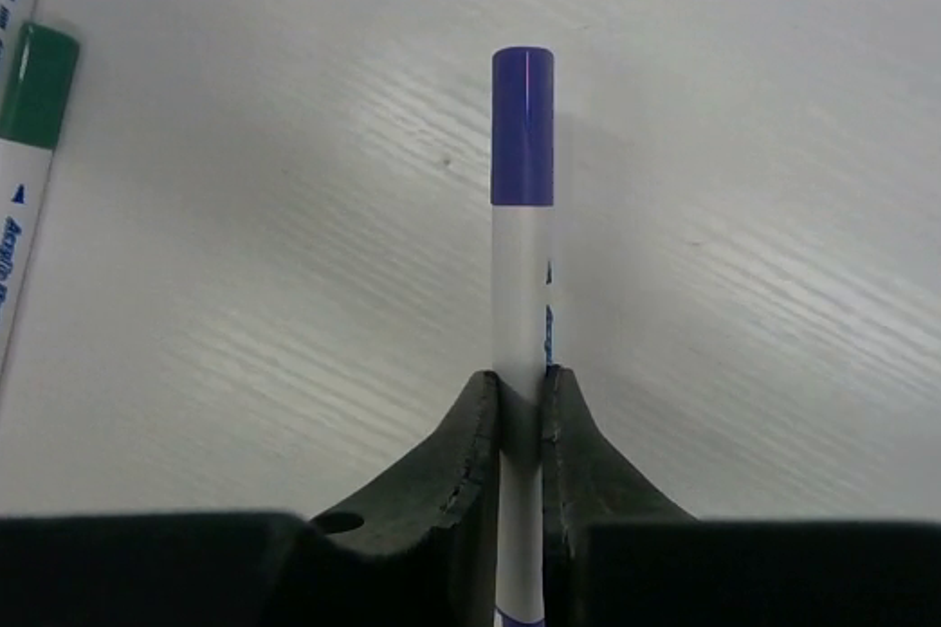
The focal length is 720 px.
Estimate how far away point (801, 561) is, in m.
0.033
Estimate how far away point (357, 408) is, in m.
0.188
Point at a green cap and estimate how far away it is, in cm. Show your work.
Pixel: (36, 90)
Edges: (24, 143), (51, 30)
Span in the image = √((51 − 24)² + (143 − 30)²) = 116 px
Actual span ≈ 3.0 cm
Depth = focal length × actual span ÷ span in the image = 720 × 3.0 ÷ 116 = 18.6 cm
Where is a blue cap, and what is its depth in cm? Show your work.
Pixel: (521, 69)
Edges: (521, 47), (521, 204)
Span in the image = 204 − 47 = 157 px
Actual span ≈ 3.2 cm
Depth = focal length × actual span ÷ span in the image = 720 × 3.2 ÷ 157 = 14.7 cm
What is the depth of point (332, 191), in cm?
18.5
